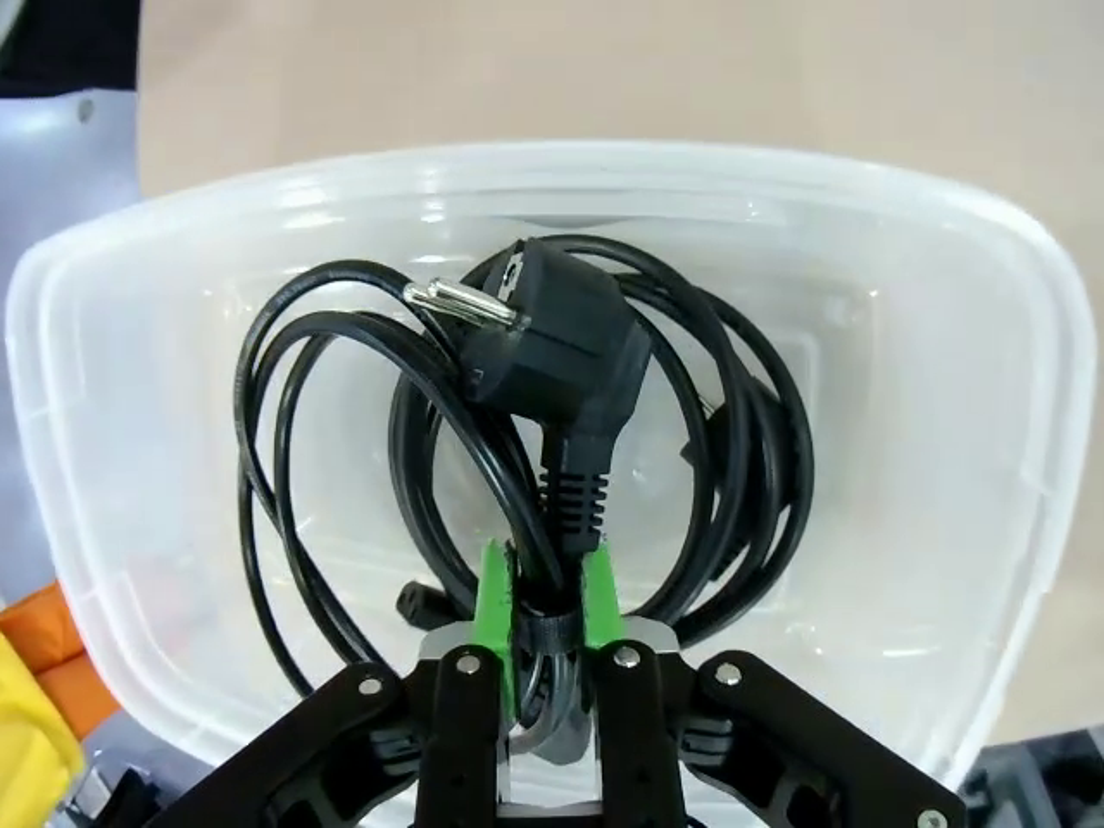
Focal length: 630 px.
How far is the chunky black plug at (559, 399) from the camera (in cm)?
13.3
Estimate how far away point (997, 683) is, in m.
0.123
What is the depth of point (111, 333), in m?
0.205
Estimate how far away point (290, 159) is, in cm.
24.8
